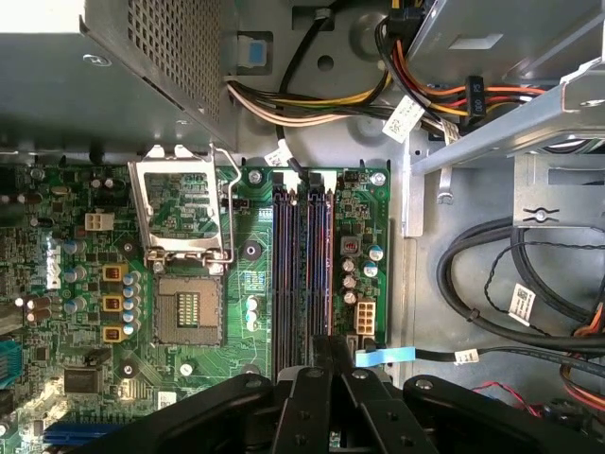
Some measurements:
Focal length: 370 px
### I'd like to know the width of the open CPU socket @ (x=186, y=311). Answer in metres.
0.039

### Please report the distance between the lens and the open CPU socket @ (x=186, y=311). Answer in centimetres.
22.3

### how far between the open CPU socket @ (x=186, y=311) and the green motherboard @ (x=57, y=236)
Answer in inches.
3.6

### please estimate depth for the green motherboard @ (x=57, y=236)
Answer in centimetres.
22.4

